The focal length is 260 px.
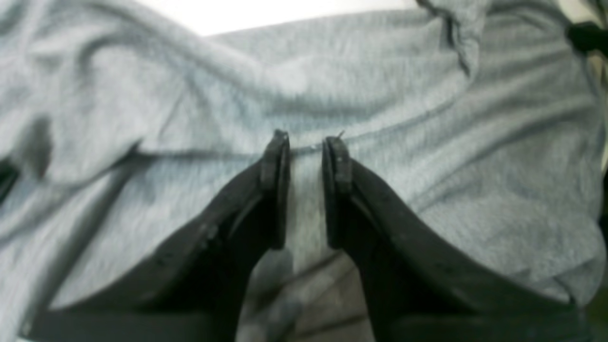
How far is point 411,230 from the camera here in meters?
0.066

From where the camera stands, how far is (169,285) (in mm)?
52

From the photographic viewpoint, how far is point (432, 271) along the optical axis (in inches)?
2.12

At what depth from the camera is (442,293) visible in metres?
0.050

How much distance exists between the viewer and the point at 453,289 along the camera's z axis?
0.163 ft
